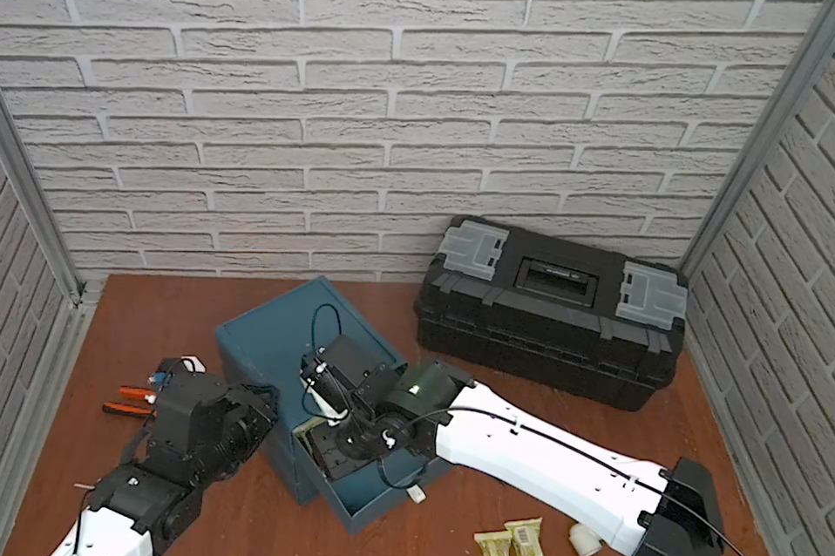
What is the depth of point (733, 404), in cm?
110.1
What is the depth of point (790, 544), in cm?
95.7
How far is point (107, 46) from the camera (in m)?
0.911
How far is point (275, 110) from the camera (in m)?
0.987
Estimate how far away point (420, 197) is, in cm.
111.6
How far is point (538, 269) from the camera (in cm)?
102.2
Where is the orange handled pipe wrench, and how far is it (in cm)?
(145, 397), 58.9 cm
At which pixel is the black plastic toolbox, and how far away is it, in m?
(560, 312), 0.970 m
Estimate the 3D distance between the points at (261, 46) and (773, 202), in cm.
82.9
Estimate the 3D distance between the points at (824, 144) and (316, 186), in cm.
75.6
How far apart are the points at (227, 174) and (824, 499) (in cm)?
102.7
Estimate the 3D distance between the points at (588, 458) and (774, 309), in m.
0.700
